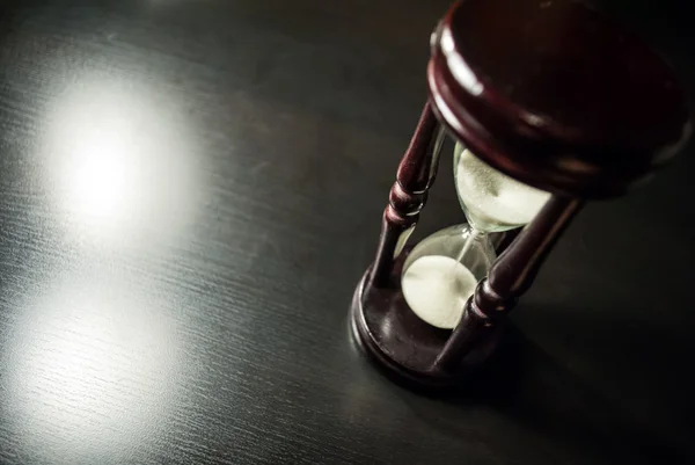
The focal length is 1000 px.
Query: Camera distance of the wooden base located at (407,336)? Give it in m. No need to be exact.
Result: ~0.51m
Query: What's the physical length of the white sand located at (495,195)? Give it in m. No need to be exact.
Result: ~0.04m
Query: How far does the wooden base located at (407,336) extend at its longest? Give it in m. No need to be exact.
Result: ~0.07m
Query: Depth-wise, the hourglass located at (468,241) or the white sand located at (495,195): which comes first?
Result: the white sand
